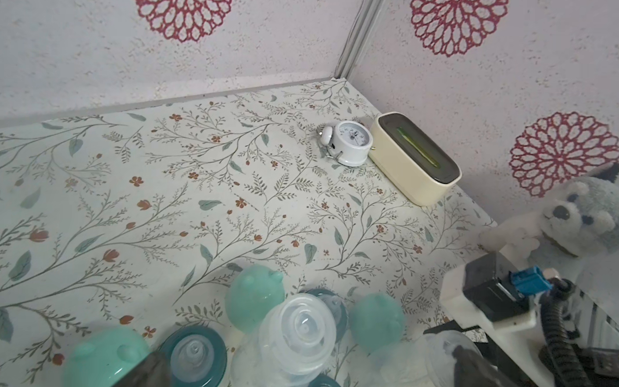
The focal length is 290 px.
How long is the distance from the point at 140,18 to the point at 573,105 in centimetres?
75.0

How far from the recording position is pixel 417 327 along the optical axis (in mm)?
416

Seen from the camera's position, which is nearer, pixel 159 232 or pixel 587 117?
pixel 159 232

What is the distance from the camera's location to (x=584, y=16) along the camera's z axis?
48.3cm

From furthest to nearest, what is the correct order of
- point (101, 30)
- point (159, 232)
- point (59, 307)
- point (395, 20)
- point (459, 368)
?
point (395, 20) > point (101, 30) > point (159, 232) > point (59, 307) > point (459, 368)

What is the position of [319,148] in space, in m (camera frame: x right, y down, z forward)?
(0.019, -0.083, 0.584)

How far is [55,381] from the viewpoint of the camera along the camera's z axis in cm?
26.7

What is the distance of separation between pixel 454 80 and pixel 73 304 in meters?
0.77

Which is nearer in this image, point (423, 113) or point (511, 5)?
point (511, 5)

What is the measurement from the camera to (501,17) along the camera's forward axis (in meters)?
0.57

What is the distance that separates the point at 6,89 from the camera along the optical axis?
1.335 feet

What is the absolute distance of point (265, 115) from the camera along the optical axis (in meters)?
0.59

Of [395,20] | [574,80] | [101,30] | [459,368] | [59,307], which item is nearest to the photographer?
[459,368]

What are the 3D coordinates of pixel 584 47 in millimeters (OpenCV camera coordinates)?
(476, -236, 494)

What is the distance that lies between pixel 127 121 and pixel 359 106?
0.50 meters

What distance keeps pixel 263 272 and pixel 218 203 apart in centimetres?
14.0

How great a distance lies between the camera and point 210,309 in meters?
0.34

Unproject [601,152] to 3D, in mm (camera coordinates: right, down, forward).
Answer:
(532, -70, 515)

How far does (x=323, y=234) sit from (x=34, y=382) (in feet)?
1.12

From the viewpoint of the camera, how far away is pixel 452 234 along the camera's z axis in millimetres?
560

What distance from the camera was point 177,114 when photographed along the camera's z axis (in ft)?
1.68

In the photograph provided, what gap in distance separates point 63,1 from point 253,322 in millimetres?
442

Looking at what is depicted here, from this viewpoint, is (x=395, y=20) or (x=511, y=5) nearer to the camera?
(x=511, y=5)
